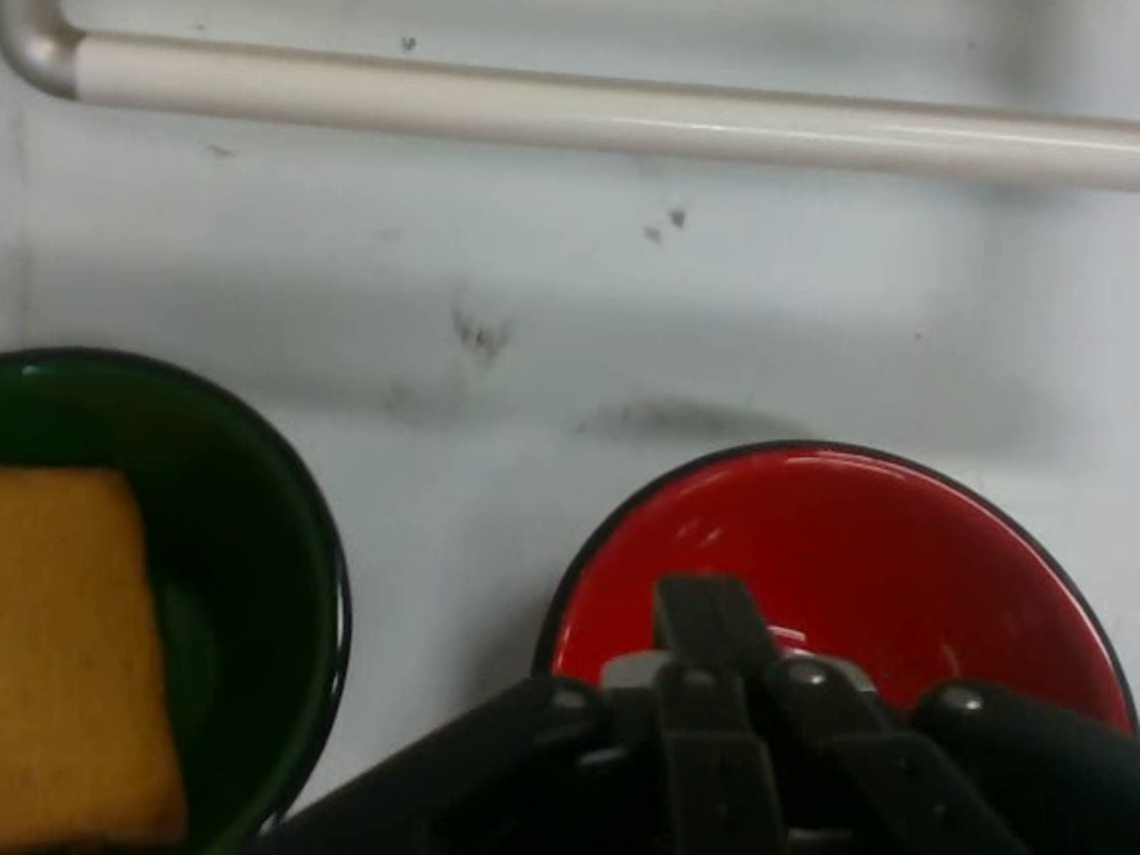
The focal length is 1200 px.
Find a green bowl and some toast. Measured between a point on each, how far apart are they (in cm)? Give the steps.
Green bowl: at (274, 542), depth ≈ 33.8 cm
Toast: at (2, 660), depth ≈ 31.2 cm
Gap across the image ≈ 7.0 cm
Depth gap = 33.8 - 31.2 = 2.6 cm
Distance = sqrt(gap across the image^2 + depth gap^2) = sqrt(7.0^2 + 2.6^2) = 7.5 cm
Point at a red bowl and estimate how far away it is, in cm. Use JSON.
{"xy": [859, 554], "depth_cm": 35.1}
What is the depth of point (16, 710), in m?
0.309
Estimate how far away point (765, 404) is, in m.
0.410
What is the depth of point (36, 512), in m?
0.335
